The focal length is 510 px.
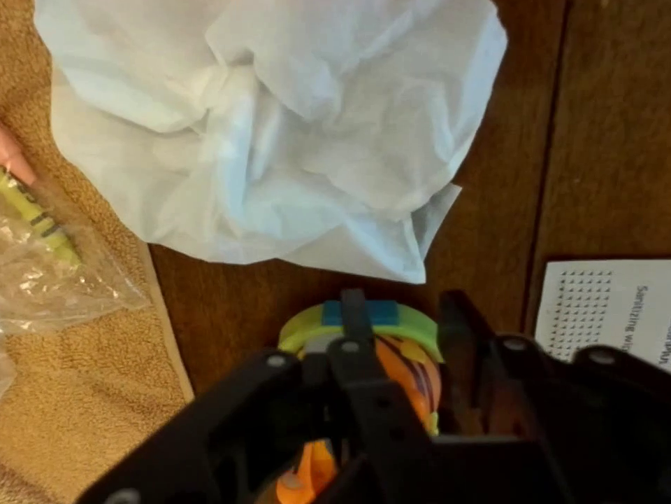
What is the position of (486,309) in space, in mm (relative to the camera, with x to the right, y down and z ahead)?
(69, 26, 239)

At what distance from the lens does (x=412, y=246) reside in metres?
0.211

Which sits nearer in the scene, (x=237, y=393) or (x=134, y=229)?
(x=237, y=393)

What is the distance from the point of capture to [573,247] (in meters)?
0.223

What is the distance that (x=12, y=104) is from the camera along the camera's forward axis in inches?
8.07

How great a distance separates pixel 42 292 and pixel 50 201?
0.048 metres

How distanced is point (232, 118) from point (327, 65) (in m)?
0.036

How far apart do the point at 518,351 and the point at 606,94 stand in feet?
0.390

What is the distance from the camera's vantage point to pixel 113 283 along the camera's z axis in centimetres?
23.4

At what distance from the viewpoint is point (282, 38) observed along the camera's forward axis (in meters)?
0.161

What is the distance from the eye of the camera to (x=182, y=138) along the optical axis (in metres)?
0.181

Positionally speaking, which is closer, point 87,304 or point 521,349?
point 521,349

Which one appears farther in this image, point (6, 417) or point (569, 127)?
point (6, 417)

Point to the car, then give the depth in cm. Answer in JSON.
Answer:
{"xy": [413, 361], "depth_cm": 20.5}

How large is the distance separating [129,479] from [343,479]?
0.117 feet

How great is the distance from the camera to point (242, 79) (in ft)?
0.546

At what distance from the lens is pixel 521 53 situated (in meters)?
0.189

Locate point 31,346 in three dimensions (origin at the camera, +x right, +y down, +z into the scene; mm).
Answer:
(-154, 48, 253)
